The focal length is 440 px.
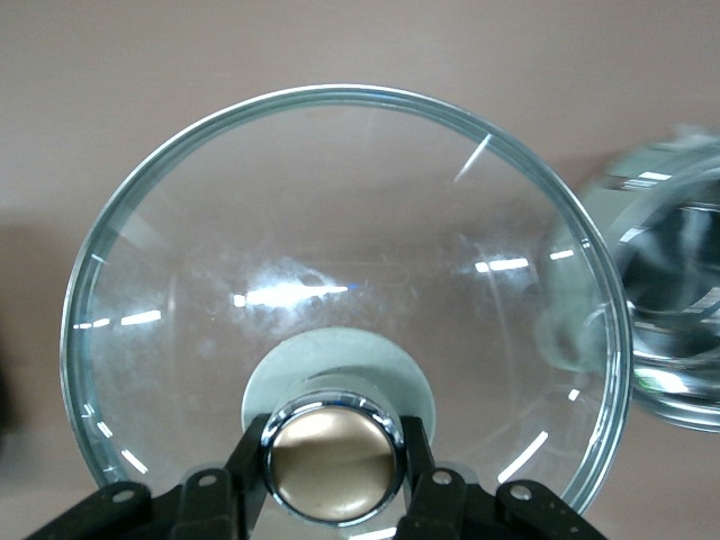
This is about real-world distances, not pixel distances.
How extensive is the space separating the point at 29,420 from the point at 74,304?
0.610 meters

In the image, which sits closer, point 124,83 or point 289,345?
point 289,345

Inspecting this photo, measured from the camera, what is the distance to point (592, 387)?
0.199 m

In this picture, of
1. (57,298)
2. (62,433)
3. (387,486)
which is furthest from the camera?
(62,433)

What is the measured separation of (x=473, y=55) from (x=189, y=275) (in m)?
0.372

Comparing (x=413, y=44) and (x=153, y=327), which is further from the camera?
(x=413, y=44)

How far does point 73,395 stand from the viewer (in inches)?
7.53

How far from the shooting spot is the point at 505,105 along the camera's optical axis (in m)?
0.444

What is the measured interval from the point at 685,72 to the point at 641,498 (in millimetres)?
500

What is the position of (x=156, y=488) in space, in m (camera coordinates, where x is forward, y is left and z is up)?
(0.204, 0.097, -0.101)

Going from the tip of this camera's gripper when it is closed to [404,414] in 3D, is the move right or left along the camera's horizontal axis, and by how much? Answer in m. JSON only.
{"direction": "right", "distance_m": 0.026}

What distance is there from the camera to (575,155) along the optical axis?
450 mm

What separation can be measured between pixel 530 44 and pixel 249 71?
0.289 m

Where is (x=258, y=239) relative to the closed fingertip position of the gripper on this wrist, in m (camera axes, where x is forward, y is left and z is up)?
(0.042, 0.039, 0.079)

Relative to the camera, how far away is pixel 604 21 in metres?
0.413

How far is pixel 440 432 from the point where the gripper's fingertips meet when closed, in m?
0.199

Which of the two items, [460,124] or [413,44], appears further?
[413,44]

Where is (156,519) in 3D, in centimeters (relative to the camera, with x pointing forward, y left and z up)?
(10.6, 5.1, -6.0)

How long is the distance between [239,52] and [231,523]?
1.569 ft

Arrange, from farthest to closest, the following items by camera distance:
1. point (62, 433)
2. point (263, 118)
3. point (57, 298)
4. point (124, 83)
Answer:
point (62, 433), point (57, 298), point (124, 83), point (263, 118)

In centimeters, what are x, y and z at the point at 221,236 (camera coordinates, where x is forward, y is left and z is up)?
(20.1, 6.6, 1.8)

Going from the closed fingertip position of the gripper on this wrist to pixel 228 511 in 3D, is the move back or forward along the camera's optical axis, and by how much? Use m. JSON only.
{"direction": "back", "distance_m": 0.068}

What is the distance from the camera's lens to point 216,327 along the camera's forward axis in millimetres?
209

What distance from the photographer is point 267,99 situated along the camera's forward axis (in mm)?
177

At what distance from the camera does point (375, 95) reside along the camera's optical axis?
0.175 meters

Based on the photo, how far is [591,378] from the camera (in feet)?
0.656

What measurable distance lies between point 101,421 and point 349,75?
15.31 inches
